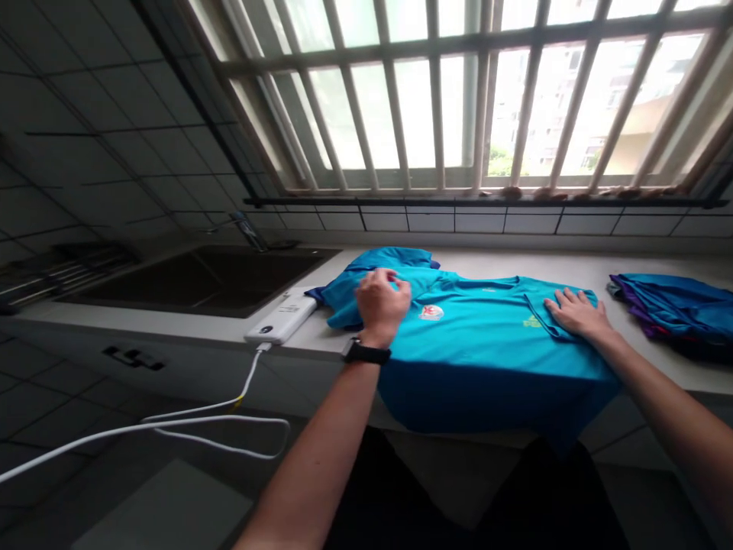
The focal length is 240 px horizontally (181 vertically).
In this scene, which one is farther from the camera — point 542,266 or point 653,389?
point 542,266

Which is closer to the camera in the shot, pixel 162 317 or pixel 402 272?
pixel 402 272

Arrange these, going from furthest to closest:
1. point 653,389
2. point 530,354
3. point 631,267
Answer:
point 631,267 → point 530,354 → point 653,389

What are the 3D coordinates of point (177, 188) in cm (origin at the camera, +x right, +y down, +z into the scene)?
(-59.3, -37.7, 104.4)

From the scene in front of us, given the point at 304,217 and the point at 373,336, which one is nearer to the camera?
the point at 373,336

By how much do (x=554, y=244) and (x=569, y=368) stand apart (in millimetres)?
535

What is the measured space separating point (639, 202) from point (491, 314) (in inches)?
21.86

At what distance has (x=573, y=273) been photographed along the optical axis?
1.563 feet

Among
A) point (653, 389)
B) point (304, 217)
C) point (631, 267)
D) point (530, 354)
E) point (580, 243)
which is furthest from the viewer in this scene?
point (304, 217)

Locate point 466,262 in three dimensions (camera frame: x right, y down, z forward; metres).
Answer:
(0.282, -0.050, 0.649)

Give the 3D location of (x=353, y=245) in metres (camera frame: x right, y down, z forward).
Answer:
(-0.036, -0.132, 0.873)

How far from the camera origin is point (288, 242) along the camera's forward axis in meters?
0.943

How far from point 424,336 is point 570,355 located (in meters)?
0.237

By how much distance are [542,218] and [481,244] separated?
20.4 centimetres

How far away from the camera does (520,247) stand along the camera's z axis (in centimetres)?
67.2

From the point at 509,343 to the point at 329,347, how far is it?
0.306 meters

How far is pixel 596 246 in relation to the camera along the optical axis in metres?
0.557

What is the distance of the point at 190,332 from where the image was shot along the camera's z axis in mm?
623

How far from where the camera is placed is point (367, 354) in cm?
31.1

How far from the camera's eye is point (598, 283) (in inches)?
16.52

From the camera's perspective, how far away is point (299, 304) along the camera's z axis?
1.792 ft

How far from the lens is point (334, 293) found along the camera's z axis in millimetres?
508

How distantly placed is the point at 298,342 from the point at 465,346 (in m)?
0.296
